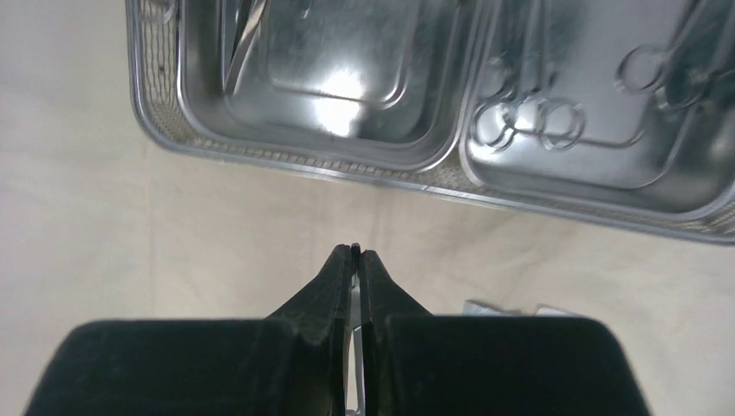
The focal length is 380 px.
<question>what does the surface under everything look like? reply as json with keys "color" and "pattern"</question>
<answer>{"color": "beige", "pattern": "plain"}</answer>
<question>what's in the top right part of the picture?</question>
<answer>it's a metal tray holding some scissor-like tools with ring handles.</answer>
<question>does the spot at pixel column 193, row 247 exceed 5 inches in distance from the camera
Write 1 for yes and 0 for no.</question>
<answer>1</answer>
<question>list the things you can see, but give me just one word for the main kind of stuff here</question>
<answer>instruments</answer>
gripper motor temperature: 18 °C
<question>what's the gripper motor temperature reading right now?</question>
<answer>18 °c</answer>
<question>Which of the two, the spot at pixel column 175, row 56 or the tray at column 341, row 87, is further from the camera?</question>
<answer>The tray at column 341, row 87 is farther.</answer>
